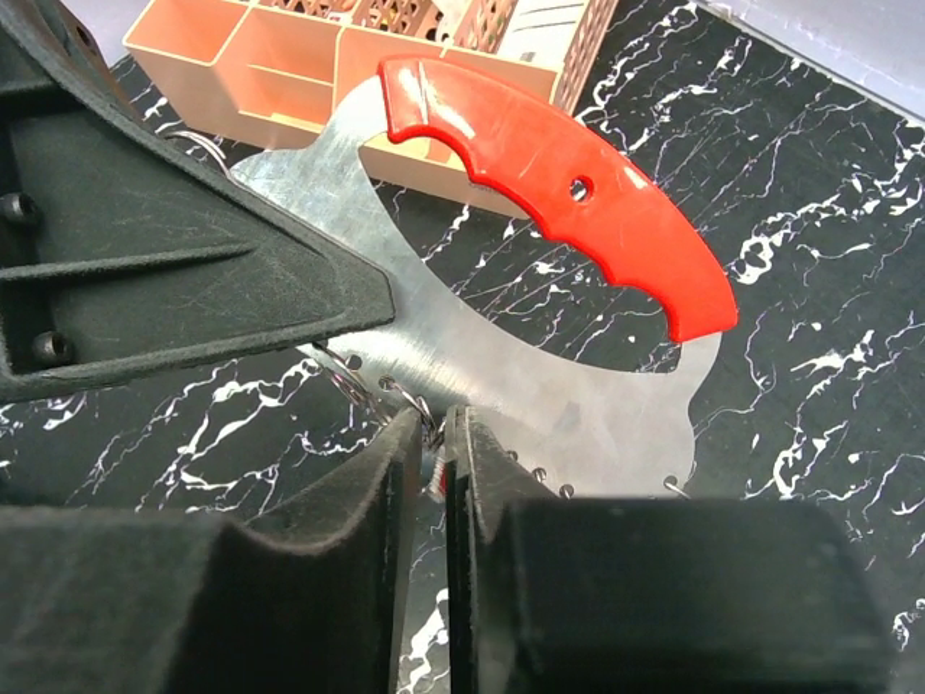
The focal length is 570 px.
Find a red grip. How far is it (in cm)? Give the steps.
Position in the image: (564, 161)
Endpoints: (383, 59), (737, 309)
Span in pixels = √((737 - 383)² + (309 - 59)²) = 433 px
Actual span ≈ 11.3 cm
Distance from the camera = focal length · actual span / span in pixels = 570 · 11.3 / 433 = 14.9 cm
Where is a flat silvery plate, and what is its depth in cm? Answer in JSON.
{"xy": [477, 340], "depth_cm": 14.7}
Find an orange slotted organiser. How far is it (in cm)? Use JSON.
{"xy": [291, 44], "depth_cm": 43.3}
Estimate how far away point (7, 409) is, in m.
0.42
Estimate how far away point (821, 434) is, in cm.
36.2
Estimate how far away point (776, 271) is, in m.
0.40
